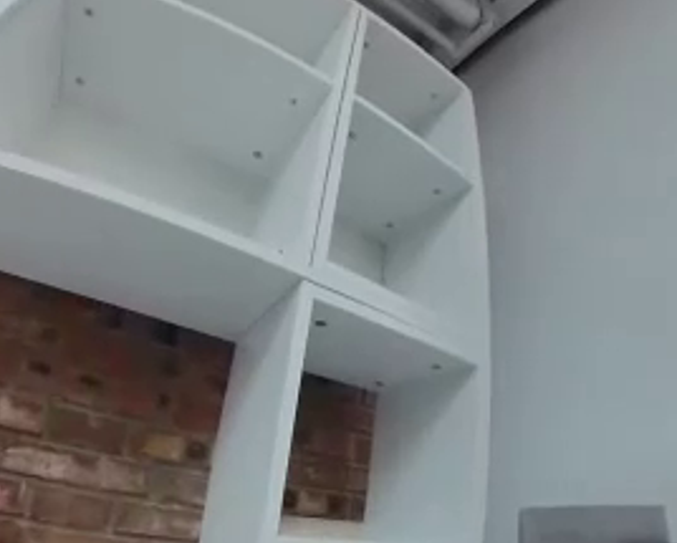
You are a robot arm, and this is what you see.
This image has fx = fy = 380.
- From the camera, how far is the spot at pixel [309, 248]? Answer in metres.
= 0.411
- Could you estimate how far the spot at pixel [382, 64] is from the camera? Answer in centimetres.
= 82.3
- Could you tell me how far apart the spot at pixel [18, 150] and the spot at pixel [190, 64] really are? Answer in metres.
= 0.269
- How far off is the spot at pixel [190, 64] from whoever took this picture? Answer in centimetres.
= 54.0
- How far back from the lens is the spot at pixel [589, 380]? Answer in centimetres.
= 66.4
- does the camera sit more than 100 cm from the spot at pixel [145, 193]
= No
